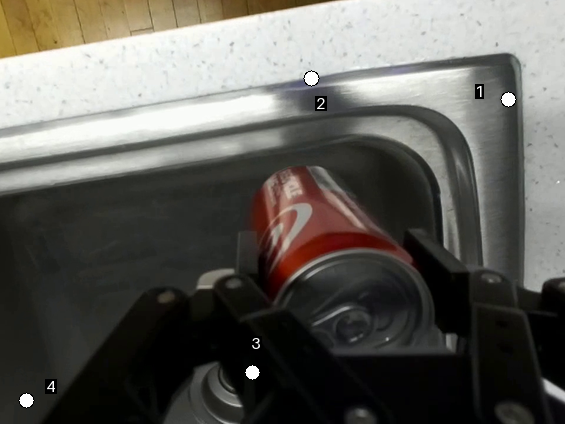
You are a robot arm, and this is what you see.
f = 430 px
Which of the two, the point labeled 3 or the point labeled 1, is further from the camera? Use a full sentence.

Given the point labeled 3 and the point labeled 1, the farther one from the lens is the point labeled 1.

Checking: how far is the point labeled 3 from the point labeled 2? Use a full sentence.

As the crow flies, the point labeled 3 to the point labeled 2 is 176 mm.

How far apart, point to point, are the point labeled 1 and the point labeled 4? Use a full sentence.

Between the point labeled 1 and the point labeled 4, the distance is 456 mm.

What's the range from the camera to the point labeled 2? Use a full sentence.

Looking through the camera, the point labeled 2 is about 237 mm away.

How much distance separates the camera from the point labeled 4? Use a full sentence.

From where the picture was taken, the point labeled 4 is about 388 mm away.

